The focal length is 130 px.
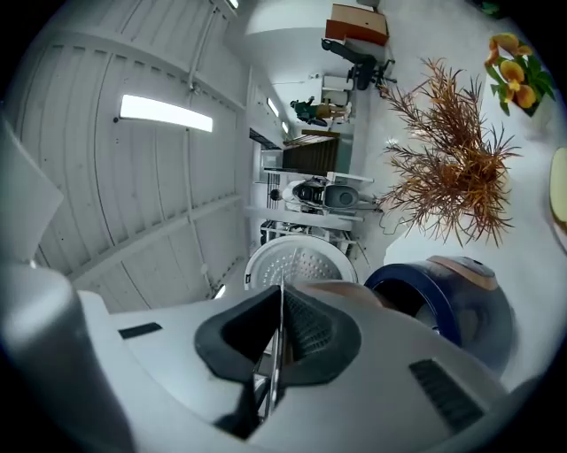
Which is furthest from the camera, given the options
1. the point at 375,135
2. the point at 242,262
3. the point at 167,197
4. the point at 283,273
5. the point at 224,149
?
the point at 242,262

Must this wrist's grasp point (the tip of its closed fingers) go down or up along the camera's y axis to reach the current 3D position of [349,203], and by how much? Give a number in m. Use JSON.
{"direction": "up", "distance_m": 0.264}

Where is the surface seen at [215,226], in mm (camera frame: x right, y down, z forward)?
(-1290, 101, 2418)

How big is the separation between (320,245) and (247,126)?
3074 millimetres

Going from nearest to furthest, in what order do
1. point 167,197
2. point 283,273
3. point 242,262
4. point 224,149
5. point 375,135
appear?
1. point 283,273
2. point 167,197
3. point 375,135
4. point 224,149
5. point 242,262

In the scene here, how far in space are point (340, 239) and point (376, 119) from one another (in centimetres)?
223.4

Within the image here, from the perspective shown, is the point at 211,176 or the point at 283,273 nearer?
the point at 283,273

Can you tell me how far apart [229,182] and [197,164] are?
0.958m

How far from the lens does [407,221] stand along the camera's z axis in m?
1.037

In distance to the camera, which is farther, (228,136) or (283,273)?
(228,136)

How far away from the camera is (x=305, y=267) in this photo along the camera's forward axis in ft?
0.917

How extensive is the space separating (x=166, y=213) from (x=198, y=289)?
4.854 ft

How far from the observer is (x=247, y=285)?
0.303m

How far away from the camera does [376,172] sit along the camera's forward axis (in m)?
1.722

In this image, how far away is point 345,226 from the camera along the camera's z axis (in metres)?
2.617

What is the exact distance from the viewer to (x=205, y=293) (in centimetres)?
221.1

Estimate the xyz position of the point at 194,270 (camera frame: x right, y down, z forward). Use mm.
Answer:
(-1485, 835, 1941)

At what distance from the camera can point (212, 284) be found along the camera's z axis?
7.912 feet

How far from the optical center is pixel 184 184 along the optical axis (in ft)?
5.207

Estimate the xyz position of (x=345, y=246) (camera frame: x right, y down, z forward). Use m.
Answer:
(1.212, 0.500, 2.448)

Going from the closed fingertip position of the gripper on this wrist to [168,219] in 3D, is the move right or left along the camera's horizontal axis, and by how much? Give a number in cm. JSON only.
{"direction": "left", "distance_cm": 141.9}

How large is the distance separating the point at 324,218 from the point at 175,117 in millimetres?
2789

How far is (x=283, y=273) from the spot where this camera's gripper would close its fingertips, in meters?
0.195

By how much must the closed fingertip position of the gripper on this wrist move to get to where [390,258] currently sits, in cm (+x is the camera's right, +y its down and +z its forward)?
(41.5, 9.2, 31.3)

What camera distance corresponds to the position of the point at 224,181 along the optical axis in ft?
8.160

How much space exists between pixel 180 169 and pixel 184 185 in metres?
0.229

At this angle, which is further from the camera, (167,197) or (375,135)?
(375,135)
